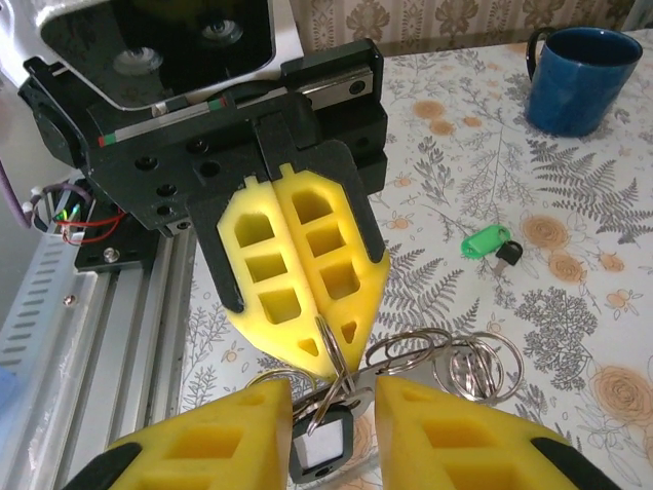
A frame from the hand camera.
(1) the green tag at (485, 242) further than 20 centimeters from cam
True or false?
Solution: true
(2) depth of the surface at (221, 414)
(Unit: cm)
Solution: 7.3 centimeters
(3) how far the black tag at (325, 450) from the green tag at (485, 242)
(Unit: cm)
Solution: 28.0 centimeters
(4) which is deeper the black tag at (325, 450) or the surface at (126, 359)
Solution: the surface at (126, 359)
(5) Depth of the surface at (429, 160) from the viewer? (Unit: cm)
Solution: 43.3 centimeters
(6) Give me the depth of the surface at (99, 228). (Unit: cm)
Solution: 38.3 centimeters
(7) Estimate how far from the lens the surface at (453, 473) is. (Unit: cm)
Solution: 5.8 centimeters
